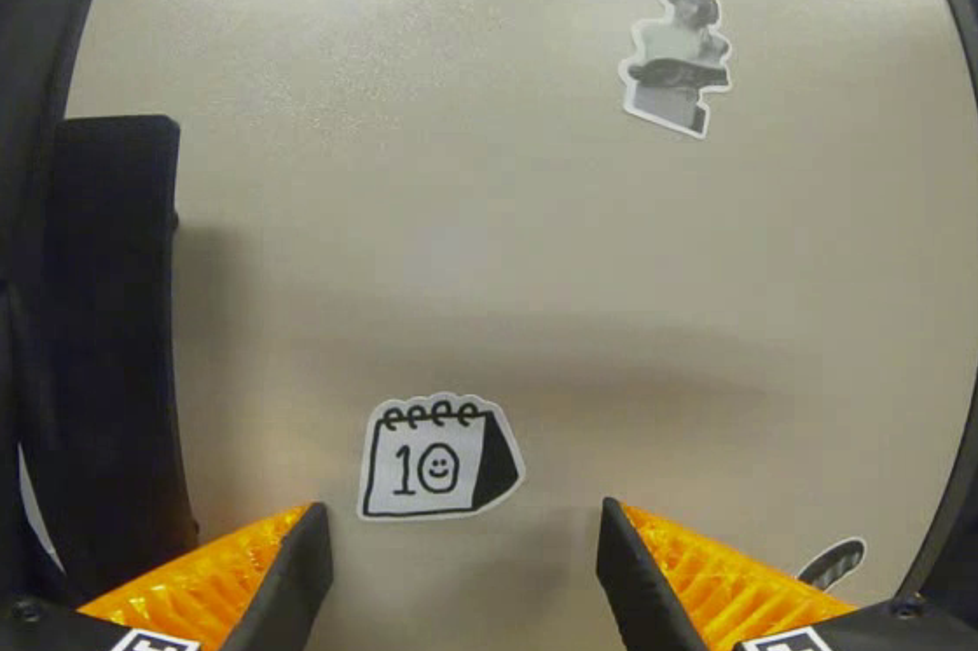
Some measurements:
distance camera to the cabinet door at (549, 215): 147 millimeters
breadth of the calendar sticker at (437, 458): 43 millimeters
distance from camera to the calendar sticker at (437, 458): 146 millimeters
